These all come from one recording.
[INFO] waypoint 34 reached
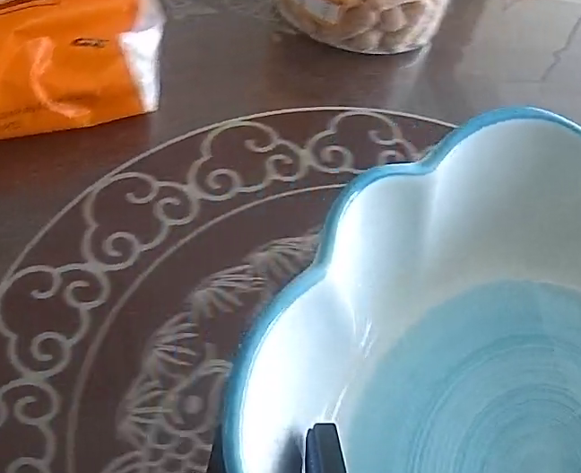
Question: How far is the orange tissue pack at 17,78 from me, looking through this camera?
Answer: 9.1 inches

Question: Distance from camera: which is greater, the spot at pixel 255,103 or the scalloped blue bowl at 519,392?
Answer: The spot at pixel 255,103

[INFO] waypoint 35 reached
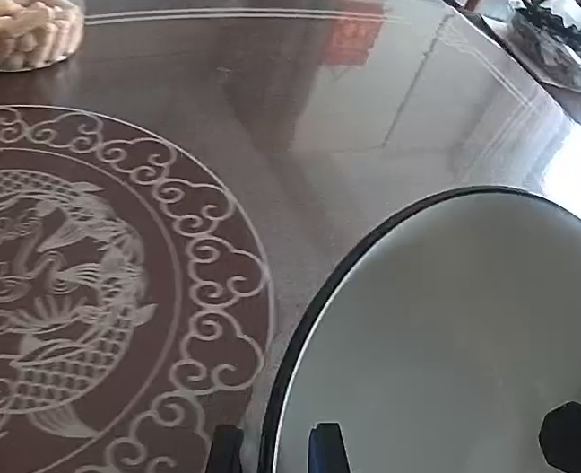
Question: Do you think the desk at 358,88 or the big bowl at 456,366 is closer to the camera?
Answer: The big bowl

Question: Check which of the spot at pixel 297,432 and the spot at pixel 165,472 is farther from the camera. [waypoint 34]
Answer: The spot at pixel 165,472

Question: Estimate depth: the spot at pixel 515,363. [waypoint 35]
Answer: 5.2 inches

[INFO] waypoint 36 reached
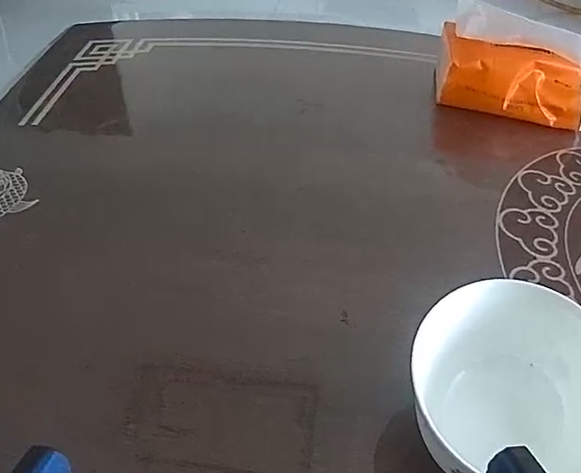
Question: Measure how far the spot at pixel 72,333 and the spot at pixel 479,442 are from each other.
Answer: 9.2 inches

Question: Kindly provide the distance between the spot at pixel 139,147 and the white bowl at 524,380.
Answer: 13.1 inches

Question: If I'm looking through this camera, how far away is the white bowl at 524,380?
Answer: 10.1 inches

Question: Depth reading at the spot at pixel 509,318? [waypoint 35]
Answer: 5.1 inches

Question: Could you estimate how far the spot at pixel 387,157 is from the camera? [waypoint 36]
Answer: 16.8 inches

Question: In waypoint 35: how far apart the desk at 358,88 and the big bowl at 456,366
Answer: 16.4 inches

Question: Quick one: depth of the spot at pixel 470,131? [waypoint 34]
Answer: 5.0 inches

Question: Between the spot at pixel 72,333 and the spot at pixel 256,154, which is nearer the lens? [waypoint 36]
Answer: The spot at pixel 72,333

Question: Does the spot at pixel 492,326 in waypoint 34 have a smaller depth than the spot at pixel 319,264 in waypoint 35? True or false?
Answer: True

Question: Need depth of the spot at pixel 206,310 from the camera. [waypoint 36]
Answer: 12.5 inches

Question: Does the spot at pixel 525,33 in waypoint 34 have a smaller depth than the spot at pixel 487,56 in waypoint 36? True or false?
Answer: True

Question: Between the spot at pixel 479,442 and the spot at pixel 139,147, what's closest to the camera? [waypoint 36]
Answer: The spot at pixel 479,442

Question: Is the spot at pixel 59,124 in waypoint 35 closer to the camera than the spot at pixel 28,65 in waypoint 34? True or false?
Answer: False

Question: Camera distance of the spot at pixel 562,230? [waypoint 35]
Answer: 5.0 inches

